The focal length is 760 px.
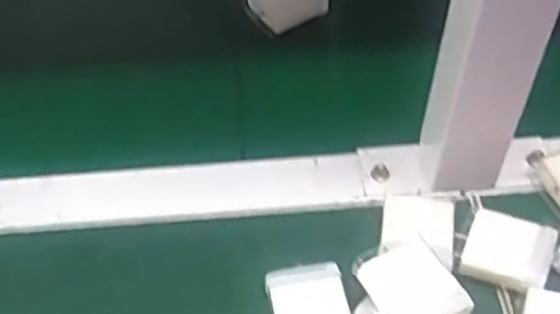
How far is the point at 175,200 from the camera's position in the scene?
0.465 metres

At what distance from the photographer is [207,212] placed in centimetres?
46.1

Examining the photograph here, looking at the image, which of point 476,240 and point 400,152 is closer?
point 476,240

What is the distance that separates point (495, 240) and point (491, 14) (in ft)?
0.420

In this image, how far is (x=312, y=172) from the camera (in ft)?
1.574

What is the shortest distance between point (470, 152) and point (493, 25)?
0.092m

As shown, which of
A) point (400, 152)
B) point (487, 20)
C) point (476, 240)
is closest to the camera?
point (487, 20)

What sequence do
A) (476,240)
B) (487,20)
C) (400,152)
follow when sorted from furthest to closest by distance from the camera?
(400,152), (476,240), (487,20)

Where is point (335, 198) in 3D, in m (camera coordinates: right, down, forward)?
(0.034, 0.026, 0.465)

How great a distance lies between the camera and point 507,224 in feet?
1.409

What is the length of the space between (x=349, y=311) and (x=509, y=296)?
9.2cm

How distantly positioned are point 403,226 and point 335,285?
54mm

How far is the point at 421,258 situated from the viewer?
0.397 meters

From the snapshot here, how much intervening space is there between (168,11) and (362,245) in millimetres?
507

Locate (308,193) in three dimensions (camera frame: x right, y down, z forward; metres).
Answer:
(0.017, 0.023, 0.470)

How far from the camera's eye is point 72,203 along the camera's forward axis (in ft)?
1.512

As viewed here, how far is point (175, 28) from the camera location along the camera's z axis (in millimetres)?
868

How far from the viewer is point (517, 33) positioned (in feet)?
1.230

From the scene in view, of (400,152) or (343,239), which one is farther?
(400,152)

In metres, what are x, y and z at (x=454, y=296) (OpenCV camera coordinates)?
(0.089, 0.071, 0.380)

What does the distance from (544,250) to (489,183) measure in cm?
6.0

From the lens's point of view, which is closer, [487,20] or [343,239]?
[487,20]

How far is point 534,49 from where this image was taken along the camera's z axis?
383 mm
